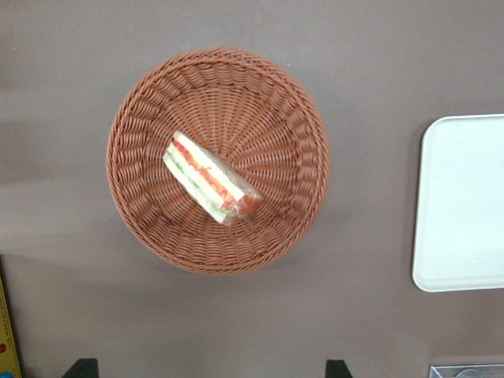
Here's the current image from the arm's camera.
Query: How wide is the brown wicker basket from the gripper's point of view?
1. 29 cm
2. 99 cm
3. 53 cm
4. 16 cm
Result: 1
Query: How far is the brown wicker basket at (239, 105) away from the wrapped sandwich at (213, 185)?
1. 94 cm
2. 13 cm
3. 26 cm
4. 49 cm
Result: 2
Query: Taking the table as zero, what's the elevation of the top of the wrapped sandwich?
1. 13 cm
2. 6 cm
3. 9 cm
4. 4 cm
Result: 1
